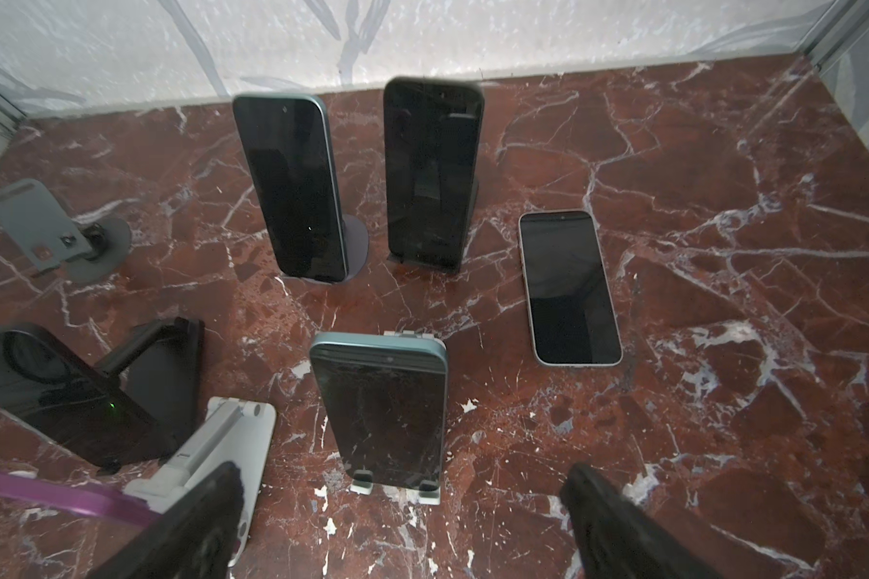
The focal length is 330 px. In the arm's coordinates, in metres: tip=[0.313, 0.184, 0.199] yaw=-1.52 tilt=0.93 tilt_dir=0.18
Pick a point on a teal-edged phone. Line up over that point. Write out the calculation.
Teal-edged phone: at (379, 410)
Going straight down, the gripper lands at: (430, 469)
Gap right in the image ≈ -0.025 m
Gap up in the image ≈ 0.029 m
Image right, in the arm's axes = (cos(yaw), sin(yaw)) = (cos(-1.52), sin(-1.52)) = (0.051, -0.999)
Image up, in the arm's axes = (-sin(yaw), cos(yaw)) = (0.999, 0.051)
Move = gap right · image right + gap up · image up = -0.025 · (0.051, -0.999) + 0.029 · (0.999, 0.051) = (0.028, 0.026) m
New position = tip + move = (0.313, 0.184) + (0.028, 0.026) = (0.341, 0.210) m
Distance to move = √(0.028² + 0.026²) = 0.038 m
Already lined up (within 0.02 m)? 0.038 ≥ 0.02, so no
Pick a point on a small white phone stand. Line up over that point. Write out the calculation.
Small white phone stand: at (429, 498)
Going straight down, the gripper lands at: (430, 469)
Gap right in the image ≈ -0.005 m
Gap up in the image ≈ -0.019 m
Image right, in the arm's axes = (cos(yaw), sin(yaw)) = (cos(-1.52), sin(-1.52)) = (0.051, -0.999)
Image up, in the arm's axes = (-sin(yaw), cos(yaw)) = (0.999, 0.051)
Move = gap right · image right + gap up · image up = -0.005 · (0.051, -0.999) + (-0.019) · (0.999, 0.051) = (-0.019, 0.004) m
New position = tip + move = (0.313, 0.184) + (-0.019, 0.004) = (0.294, 0.188) m
Distance to move = √((-0.019)² + 0.004²) = 0.019 m
Already lined up (within 0.02 m)? 0.019 < 0.02, so yes
